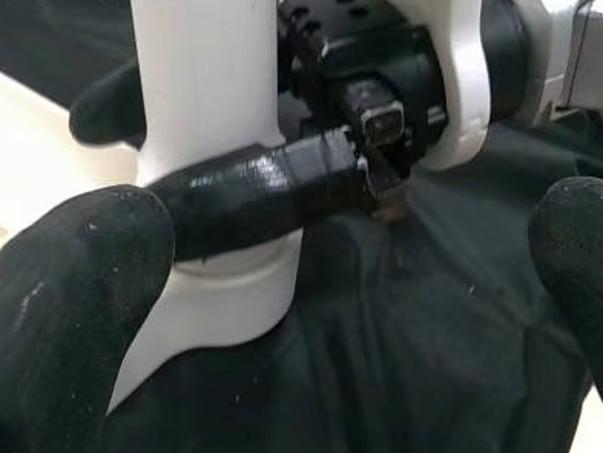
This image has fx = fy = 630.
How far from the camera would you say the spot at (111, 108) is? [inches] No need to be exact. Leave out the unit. 8
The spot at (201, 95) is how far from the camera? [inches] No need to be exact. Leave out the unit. 6
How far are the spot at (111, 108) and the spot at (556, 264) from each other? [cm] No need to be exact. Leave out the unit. 15
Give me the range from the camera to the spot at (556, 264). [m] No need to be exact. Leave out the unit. 0.09
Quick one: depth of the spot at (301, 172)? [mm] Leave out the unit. 149
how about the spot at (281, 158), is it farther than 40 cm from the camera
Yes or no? No.
